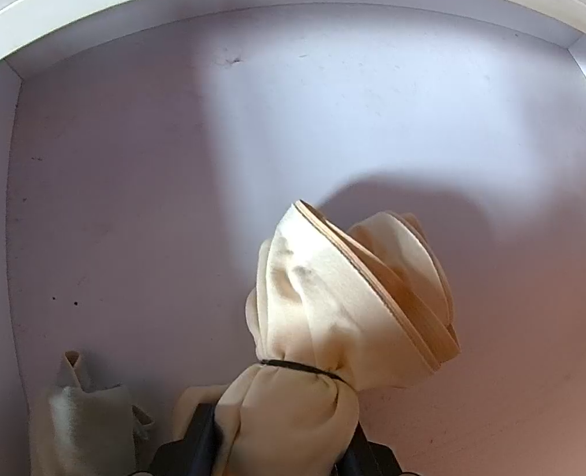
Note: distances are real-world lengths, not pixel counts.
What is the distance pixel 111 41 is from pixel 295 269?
186 millimetres

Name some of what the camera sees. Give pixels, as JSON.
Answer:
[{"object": "thin black band", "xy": [303, 368]}, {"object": "folded grey cloth", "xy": [84, 437]}]

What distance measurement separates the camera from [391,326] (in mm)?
94

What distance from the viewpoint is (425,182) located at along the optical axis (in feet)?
0.529

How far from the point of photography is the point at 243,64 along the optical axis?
170 mm

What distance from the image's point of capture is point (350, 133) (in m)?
0.164

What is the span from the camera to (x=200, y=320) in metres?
0.136

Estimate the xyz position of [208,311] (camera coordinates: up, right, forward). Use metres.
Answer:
(-0.029, -0.034, 0.137)

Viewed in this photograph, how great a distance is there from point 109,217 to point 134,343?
2.26 inches

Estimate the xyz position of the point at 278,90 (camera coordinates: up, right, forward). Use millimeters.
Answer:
(74, -6, 167)

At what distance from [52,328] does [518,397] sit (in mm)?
228

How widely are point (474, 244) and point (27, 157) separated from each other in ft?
0.765

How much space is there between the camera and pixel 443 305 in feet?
0.336

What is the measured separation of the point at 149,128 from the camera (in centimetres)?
15.6

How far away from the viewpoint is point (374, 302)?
96 mm
